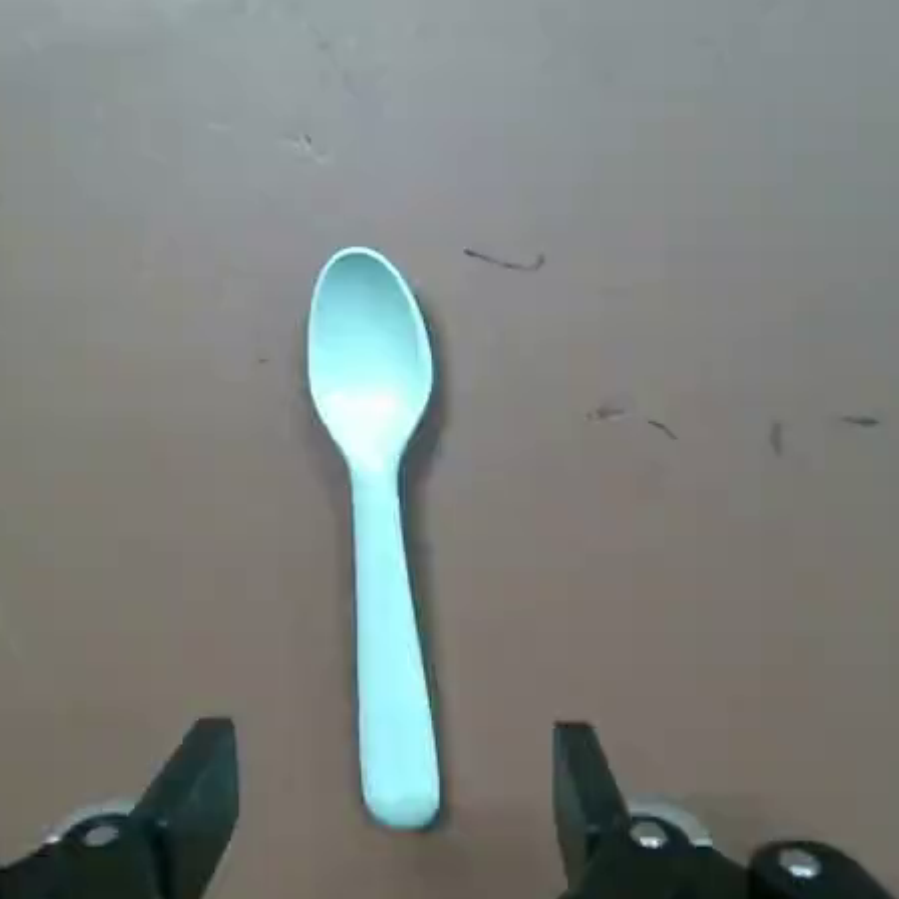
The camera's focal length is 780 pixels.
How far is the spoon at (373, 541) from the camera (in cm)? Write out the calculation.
Actual size ≈ 15.8 cm
Endpoints: (369, 249), (377, 821)
Size in pixels = √((377 - 369)² + (821 - 249)²) = 572 px
Distance from the camera = focal length × actual size / size in pixels = 780 × 15.8 / 572 = 21.5 cm
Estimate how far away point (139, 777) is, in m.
0.24
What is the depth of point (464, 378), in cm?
20.8
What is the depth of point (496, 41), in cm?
19.5
